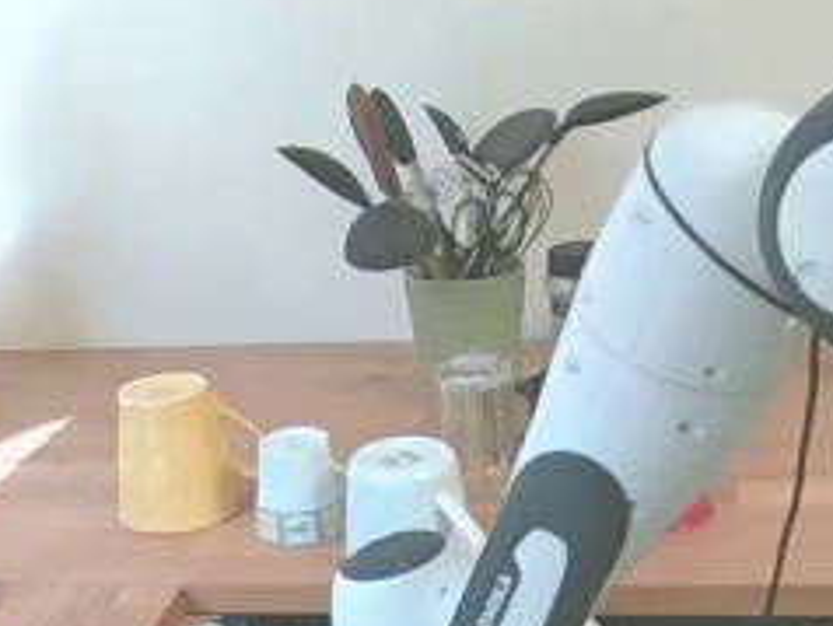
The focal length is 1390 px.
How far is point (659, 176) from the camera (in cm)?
62.9
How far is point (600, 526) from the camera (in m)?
0.658
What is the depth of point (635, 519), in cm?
66.2
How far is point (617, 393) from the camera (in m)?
0.658
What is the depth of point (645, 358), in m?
0.647
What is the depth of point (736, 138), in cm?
60.7
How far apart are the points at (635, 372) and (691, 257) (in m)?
0.061
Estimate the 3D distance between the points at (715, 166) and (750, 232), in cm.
3.3
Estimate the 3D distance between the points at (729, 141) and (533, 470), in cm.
17.6
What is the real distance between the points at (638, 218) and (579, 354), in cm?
7.2
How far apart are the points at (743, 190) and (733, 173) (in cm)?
0.9
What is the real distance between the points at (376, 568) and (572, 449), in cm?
20.2
